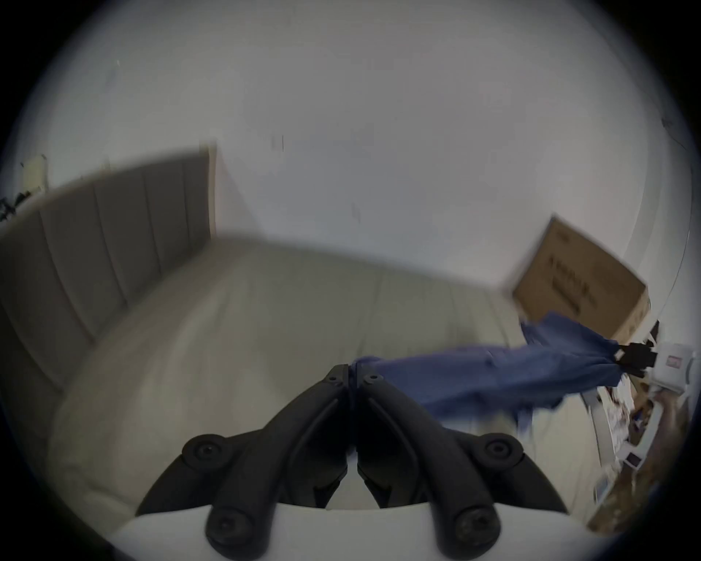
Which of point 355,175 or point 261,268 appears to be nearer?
point 261,268

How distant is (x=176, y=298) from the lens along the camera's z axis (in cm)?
36.7

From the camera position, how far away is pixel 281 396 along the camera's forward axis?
28.2 centimetres

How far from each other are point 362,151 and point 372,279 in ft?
1.434

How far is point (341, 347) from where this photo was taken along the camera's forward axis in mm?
393

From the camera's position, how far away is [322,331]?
41.4cm

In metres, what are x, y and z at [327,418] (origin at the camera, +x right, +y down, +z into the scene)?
(-0.009, 0.053, 0.068)

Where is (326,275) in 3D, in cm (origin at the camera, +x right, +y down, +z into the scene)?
(-7.0, -1.7, 58.2)

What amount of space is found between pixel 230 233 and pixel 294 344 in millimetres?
528

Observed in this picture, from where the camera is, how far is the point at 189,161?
0.481 metres

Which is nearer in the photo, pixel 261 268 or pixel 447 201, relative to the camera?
pixel 261 268

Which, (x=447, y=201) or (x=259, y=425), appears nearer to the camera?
(x=259, y=425)

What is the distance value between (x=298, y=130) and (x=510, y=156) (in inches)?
31.97

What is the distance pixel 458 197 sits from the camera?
0.692 metres

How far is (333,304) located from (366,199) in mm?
430

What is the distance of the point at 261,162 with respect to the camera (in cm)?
63.2

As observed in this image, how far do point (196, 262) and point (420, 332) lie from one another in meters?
0.634

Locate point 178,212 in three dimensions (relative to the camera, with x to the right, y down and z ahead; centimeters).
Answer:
(-57.3, -23.0, 50.9)

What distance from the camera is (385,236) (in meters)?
0.806

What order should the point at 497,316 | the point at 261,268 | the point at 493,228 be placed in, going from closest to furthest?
1. the point at 261,268
2. the point at 497,316
3. the point at 493,228

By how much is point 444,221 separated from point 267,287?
685 millimetres

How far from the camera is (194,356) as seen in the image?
0.931 feet

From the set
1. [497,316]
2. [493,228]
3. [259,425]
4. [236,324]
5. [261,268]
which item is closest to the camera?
[259,425]
